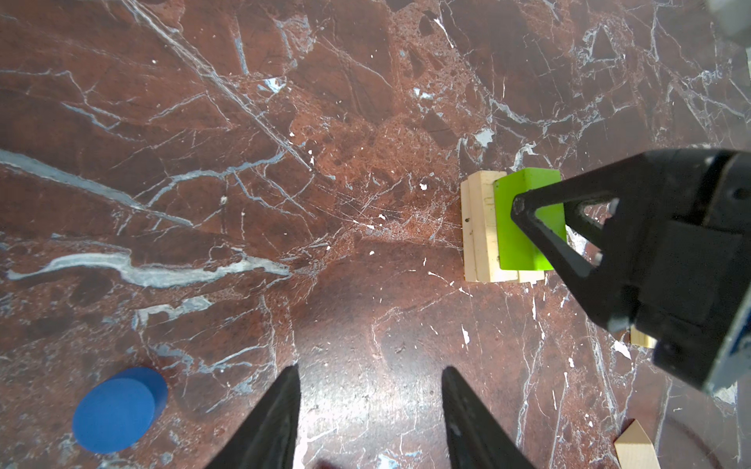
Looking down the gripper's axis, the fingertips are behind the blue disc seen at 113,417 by fourteen millimetres.
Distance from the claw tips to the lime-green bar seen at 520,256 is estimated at one hundred twenty-eight millimetres.
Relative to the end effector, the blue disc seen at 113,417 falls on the left.
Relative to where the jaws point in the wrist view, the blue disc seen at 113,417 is thirty-nine millimetres down.
